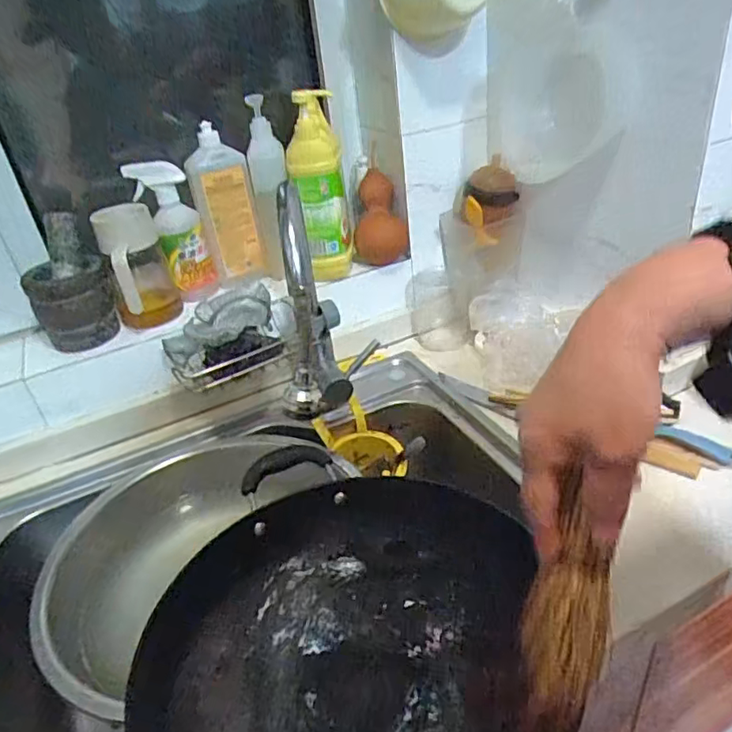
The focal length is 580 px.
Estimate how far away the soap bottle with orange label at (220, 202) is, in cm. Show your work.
Edge pixels: (204, 120), (244, 280)
Actual size: about 25.8 cm
Size in the image = sqrt((244 - 204)^2 + (280 - 120)^2) = 165 px
Distance from the camera = focal length * actual size / size in the image = 580 * 25.8 / 165 = 90.7 cm
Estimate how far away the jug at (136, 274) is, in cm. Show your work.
Edge pixels: (119, 204), (158, 326)
Actual size: about 18.4 cm
Size in the image = sqrt((158 - 119)^2 + (326 - 204)^2) = 128 px
Distance from the camera = focal length * actual size / size in the image = 580 * 18.4 / 128 = 83.4 cm
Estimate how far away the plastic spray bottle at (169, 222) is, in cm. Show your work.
Edge pixels: (144, 161), (209, 295)
Actual size: about 22.4 cm
Size in the image = sqrt((209 - 144)^2 + (295 - 161)^2) = 149 px
Distance from the camera = focal length * actual size / size in the image = 580 * 22.4 / 149 = 87.2 cm
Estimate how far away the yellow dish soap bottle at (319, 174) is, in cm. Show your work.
Edge pixels: (302, 89), (330, 281)
Actual size: about 29.0 cm
Size in the image = sqrt((330 - 302)^2 + (281 - 89)^2) = 194 px
Distance from the camera = focal length * actual size / size in the image = 580 * 29.0 / 194 = 86.7 cm
